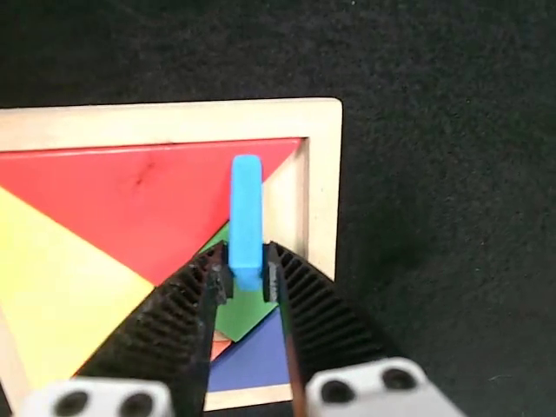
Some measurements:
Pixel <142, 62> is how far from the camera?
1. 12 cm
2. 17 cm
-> 1. 12 cm
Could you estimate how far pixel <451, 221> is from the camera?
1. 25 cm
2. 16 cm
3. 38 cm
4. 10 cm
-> 2. 16 cm
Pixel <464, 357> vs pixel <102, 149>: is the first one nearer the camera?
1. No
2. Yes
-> 1. No
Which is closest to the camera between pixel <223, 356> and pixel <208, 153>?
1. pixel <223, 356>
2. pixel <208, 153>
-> 2. pixel <208, 153>
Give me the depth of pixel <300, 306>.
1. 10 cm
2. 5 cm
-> 1. 10 cm
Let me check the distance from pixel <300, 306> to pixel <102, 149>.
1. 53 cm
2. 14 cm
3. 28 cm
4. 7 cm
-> 4. 7 cm
